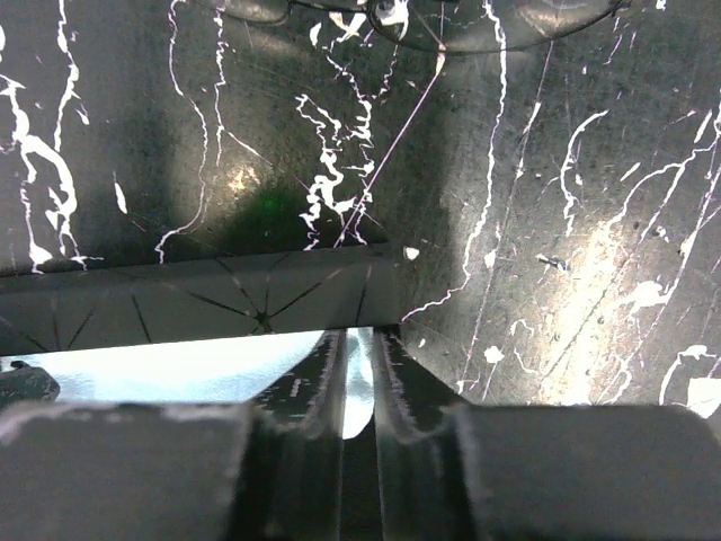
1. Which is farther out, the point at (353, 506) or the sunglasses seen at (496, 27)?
the point at (353, 506)
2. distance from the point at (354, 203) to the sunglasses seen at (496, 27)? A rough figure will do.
7 centimeters
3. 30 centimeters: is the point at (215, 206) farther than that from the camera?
nope
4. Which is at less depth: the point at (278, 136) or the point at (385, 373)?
the point at (385, 373)
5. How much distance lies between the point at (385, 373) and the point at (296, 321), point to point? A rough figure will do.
4 centimeters
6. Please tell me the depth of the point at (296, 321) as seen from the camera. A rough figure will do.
14 centimeters
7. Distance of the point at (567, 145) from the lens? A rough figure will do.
14 centimeters
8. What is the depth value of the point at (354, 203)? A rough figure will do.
15 centimeters
